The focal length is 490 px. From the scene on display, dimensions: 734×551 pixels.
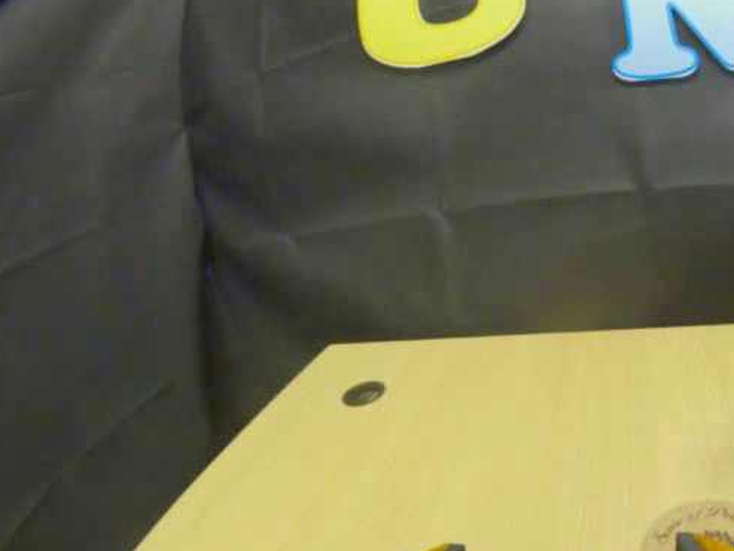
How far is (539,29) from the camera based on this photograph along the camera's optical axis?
0.654m

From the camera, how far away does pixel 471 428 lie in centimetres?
46.5

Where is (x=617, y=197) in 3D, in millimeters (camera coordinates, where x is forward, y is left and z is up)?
(650, -368, 149)

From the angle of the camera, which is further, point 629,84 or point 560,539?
point 629,84

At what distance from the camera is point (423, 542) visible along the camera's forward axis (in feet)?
1.081

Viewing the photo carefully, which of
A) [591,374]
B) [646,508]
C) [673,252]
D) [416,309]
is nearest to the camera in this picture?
[646,508]

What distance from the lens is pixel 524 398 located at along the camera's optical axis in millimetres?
490

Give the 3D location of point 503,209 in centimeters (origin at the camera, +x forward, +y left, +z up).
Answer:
(74.7, -21.5, 12.5)

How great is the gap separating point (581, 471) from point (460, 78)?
689 mm

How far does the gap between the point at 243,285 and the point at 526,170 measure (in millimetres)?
670

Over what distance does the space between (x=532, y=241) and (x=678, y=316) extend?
0.278m

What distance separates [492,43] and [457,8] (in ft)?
0.361

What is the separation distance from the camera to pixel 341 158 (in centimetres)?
87.2

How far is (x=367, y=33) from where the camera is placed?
2.607 ft

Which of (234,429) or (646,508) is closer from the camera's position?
(646,508)

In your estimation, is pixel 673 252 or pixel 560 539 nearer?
pixel 560 539

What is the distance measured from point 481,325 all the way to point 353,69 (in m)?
0.590

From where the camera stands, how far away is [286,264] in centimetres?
99.4

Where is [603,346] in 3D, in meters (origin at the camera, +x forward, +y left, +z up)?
(0.549, -0.301, -0.101)

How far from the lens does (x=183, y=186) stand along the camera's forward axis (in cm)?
105.6

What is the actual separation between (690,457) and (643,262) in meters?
0.431

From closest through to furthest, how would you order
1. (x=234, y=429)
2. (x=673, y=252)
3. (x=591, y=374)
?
(x=591, y=374) < (x=673, y=252) < (x=234, y=429)

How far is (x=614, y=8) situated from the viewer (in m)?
0.585
